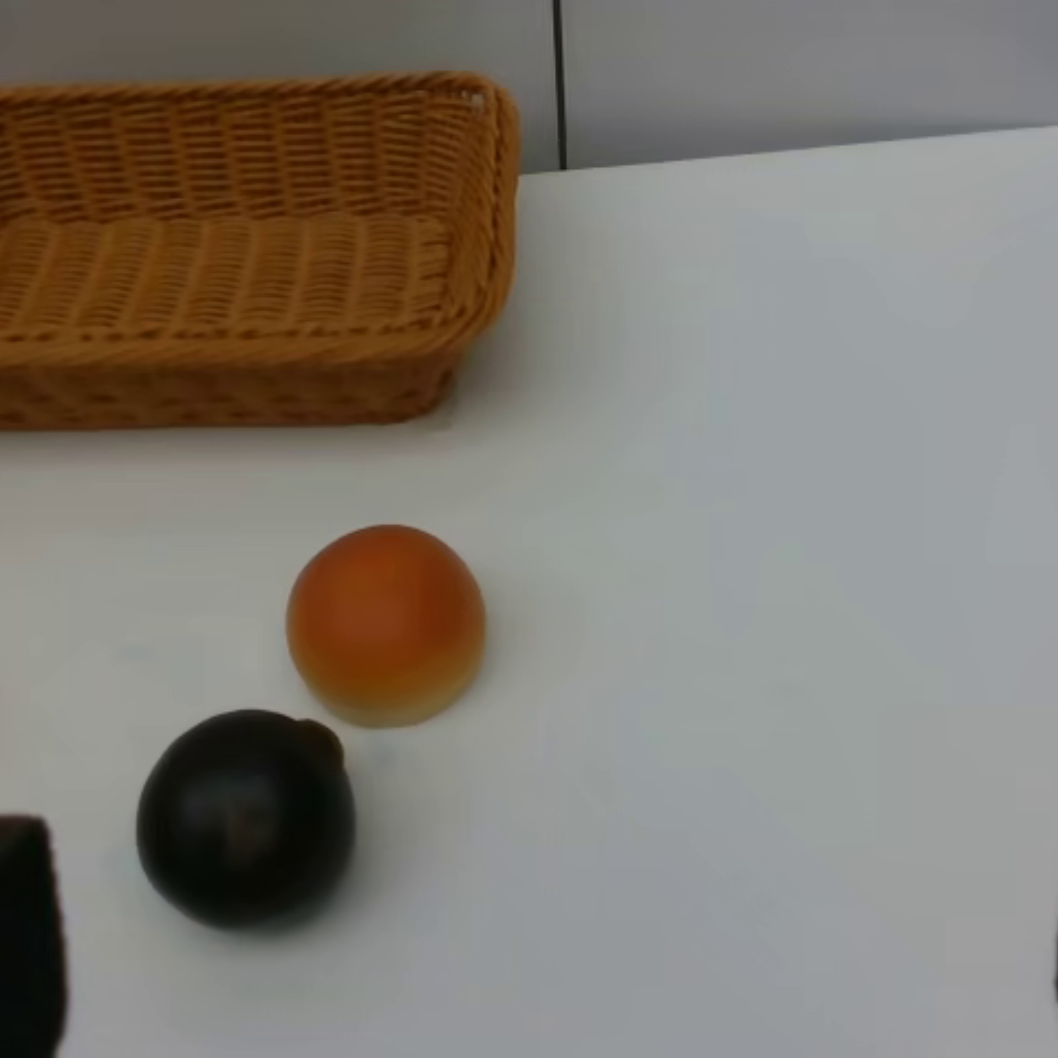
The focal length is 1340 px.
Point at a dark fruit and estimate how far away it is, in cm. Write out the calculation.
Location: (245, 821)
Edge pixels: (136, 840), (350, 797)
Size in the image = √((350 − 136)² + (840 − 797)²) = 218 px
Actual size ≈ 6.1 cm
Distance = focal length × actual size ÷ size in the image = 1340 × 6.1 ÷ 218 = 37.5 cm
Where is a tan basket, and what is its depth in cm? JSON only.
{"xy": [281, 252], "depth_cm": 64.9}
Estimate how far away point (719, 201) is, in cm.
64.9
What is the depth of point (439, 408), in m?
0.56
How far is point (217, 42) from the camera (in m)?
0.66
